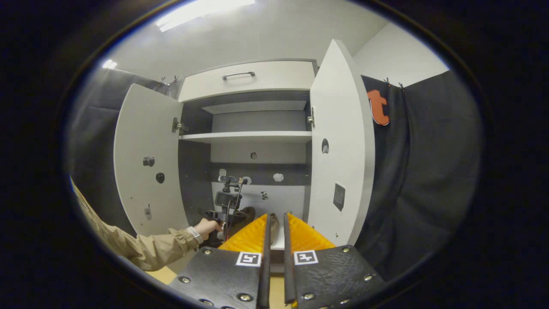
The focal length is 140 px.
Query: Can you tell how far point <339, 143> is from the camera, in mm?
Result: about 181 mm
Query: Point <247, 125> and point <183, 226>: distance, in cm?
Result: about 60.1 cm
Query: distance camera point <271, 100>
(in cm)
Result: about 47.4 cm
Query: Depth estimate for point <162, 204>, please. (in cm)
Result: about 29.7 cm
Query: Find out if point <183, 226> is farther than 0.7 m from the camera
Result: no
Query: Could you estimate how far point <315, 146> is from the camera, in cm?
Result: about 32.5 cm
